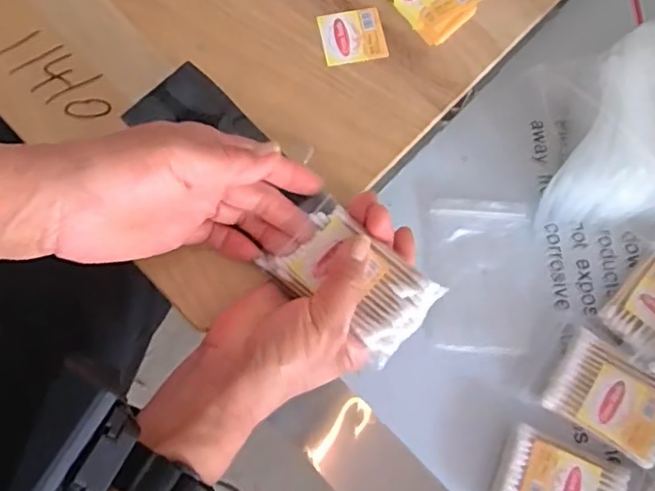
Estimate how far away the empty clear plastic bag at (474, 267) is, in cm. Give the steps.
Endpoints: (481, 200), (481, 355)
Actual span: about 10.9 cm
Span in the image = 355 - 200 = 155 px
Focal length: about 590 px
Depth = focal length * actual span / span in the image = 590 * 10.9 / 155 = 41.5 cm
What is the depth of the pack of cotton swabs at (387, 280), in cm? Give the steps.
Endpoints: (308, 211), (426, 316)
Actual span: about 9.1 cm
Span in the image = sqrt((426 - 308)^2 + (316 - 211)^2) = 158 px
Depth = focal length * actual span / span in the image = 590 * 9.1 / 158 = 34.0 cm
